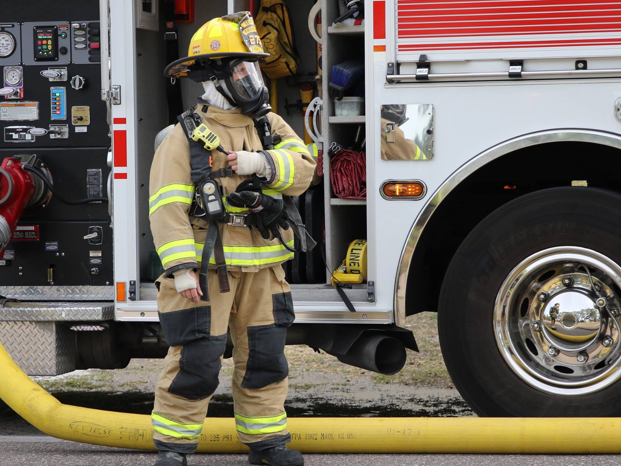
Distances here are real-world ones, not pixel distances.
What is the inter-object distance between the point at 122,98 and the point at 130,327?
122cm

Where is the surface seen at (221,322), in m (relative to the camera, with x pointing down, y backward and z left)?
(0.34, -7.15, 0.34)

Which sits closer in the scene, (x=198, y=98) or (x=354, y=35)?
(x=198, y=98)

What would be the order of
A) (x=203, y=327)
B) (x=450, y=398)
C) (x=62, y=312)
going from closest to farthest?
(x=203, y=327), (x=62, y=312), (x=450, y=398)

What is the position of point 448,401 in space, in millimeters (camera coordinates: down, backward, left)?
(1025, -11396, -838)

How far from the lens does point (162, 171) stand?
7.07 m

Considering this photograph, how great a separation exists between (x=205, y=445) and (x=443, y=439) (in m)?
0.99

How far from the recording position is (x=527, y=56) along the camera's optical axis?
7.95 metres

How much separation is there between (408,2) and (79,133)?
2576 mm

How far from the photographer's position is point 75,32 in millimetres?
9914

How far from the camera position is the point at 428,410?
35.7ft

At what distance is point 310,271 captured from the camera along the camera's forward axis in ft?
30.2

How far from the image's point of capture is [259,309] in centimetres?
731

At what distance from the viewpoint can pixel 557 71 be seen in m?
7.92

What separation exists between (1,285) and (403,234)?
109 inches

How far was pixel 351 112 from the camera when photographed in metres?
8.74

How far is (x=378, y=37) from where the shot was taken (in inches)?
322

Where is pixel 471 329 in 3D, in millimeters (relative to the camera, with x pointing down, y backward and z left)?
(425, -8216, -704)

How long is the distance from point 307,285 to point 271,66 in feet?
5.38

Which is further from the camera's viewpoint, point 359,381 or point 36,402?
point 359,381

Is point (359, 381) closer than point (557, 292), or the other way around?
point (557, 292)

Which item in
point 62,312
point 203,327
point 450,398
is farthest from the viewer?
point 450,398

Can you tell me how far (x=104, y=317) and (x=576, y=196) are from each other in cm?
237
